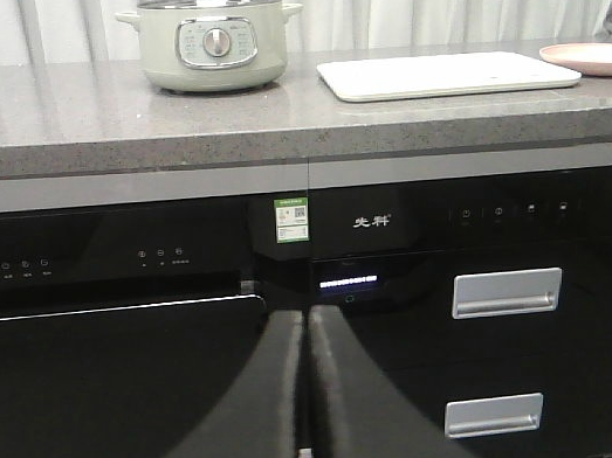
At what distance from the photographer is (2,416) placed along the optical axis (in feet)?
2.80

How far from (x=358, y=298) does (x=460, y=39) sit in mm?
767

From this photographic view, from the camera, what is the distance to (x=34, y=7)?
120.8cm

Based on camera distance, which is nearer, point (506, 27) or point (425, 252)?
point (425, 252)

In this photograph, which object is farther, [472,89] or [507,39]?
[507,39]

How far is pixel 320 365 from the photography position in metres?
0.10

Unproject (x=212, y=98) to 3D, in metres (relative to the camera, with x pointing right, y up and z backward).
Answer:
(-0.144, 0.201, -0.886)

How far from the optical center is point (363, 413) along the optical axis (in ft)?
0.26

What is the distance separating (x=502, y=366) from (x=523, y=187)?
305 mm

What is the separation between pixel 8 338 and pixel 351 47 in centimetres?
90.9

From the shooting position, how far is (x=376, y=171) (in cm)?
76.8

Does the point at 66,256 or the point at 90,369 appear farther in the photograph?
the point at 90,369

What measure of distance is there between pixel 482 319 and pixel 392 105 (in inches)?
13.97

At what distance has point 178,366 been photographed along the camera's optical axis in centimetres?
84.5

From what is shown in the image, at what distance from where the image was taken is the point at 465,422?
981 millimetres

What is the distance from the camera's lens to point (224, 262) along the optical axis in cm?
80.2

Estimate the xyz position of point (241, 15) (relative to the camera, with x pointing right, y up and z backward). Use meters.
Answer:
(-0.095, 0.317, -0.847)

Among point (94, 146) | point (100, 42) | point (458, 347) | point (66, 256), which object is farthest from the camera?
point (100, 42)

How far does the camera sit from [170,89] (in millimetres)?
914

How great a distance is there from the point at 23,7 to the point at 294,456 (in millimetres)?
1378

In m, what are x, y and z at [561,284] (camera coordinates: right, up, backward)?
(0.381, -0.083, -0.881)

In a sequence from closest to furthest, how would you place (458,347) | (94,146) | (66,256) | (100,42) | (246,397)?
(246,397), (94,146), (66,256), (458,347), (100,42)

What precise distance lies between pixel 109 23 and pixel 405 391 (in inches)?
37.67
